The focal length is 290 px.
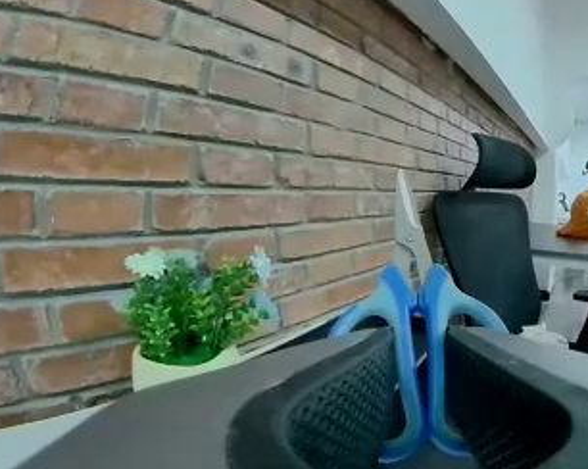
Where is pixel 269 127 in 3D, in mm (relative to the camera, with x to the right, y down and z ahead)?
(-45, -167, 465)

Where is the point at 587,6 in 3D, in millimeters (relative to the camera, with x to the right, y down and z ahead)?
(2550, -2193, 1240)

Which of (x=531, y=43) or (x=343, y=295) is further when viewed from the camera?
(x=531, y=43)

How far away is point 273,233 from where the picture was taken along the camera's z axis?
497 millimetres

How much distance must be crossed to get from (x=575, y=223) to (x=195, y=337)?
5.891ft

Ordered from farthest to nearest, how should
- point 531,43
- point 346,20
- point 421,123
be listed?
point 531,43, point 421,123, point 346,20

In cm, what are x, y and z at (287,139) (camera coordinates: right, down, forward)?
(-1.7, -15.6, 48.6)

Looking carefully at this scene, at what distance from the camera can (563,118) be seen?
169.0cm

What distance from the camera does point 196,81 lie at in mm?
389

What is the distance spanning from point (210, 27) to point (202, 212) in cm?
25.9

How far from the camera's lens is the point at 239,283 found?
1.160 feet

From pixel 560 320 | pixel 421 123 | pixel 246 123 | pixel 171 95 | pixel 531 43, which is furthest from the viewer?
pixel 560 320

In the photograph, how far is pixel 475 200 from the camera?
78.4 cm

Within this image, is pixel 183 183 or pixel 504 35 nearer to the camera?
pixel 183 183

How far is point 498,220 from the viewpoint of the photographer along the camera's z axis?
0.806 m

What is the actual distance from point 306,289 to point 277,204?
16.5 centimetres

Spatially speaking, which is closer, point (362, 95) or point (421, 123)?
point (362, 95)

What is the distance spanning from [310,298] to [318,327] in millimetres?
66

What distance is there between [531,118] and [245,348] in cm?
173.9

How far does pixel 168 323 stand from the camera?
0.325 m

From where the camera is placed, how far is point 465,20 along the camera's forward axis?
54.7cm

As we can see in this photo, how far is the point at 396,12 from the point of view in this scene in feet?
1.931

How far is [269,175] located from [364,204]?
0.234m
